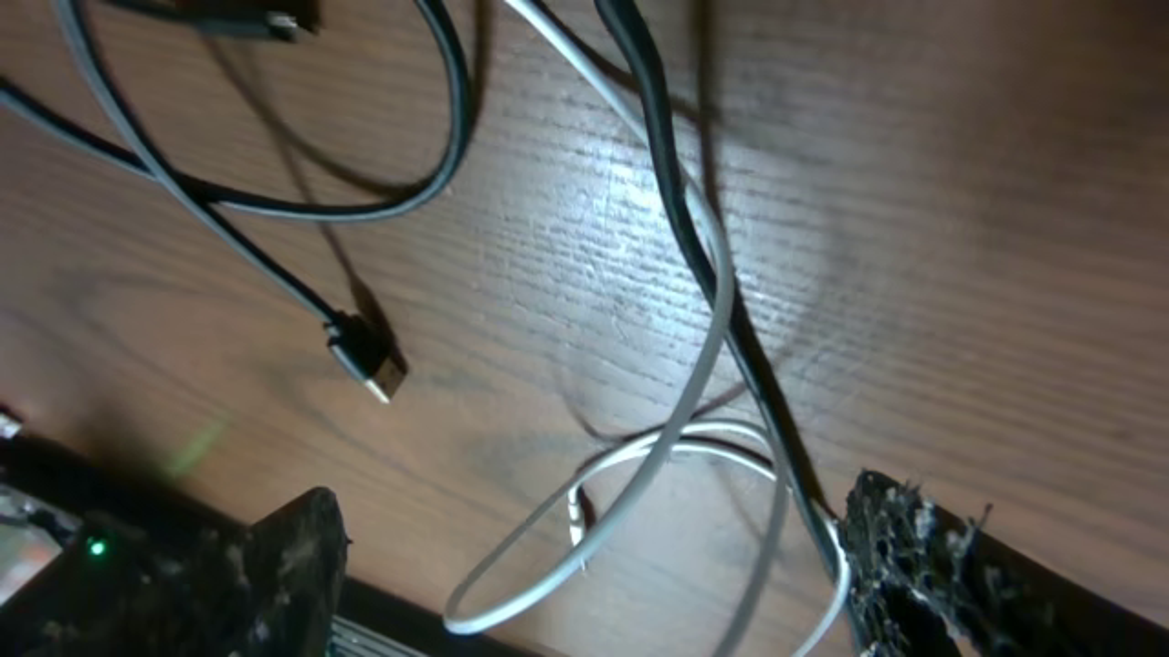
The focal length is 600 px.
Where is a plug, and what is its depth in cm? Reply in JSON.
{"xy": [358, 345], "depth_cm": 19.5}
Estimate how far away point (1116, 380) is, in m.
0.124
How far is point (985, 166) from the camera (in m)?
0.109
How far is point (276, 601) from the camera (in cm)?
7.9
